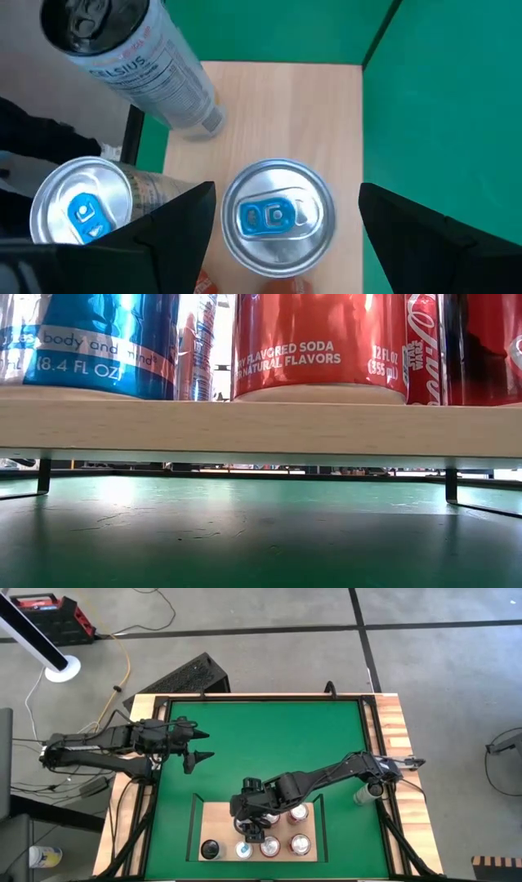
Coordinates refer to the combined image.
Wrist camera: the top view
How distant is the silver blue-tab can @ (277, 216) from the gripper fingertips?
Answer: 1.6 centimeters
